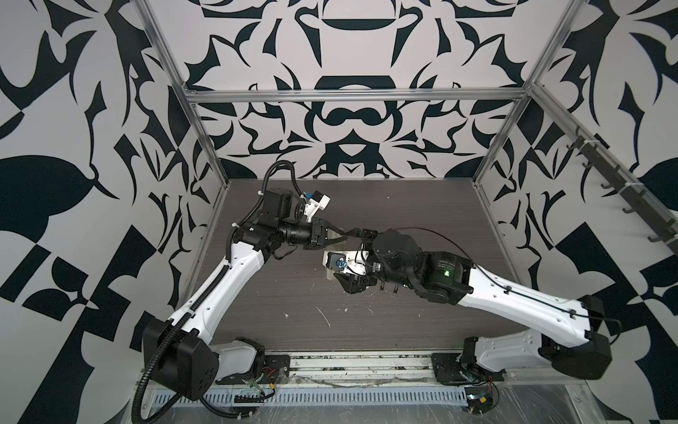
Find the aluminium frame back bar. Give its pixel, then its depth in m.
(194, 96), 0.943 m
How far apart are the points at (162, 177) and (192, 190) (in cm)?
17.5
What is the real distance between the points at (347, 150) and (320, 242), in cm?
62.7
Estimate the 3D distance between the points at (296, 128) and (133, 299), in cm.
76.9
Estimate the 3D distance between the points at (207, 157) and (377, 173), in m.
0.750
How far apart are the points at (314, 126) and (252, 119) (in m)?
0.242
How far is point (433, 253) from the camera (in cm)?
49.3
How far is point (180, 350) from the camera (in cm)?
38.3
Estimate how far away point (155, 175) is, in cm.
82.3
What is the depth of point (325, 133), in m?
1.091
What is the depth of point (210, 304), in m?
0.439
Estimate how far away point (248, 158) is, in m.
1.182
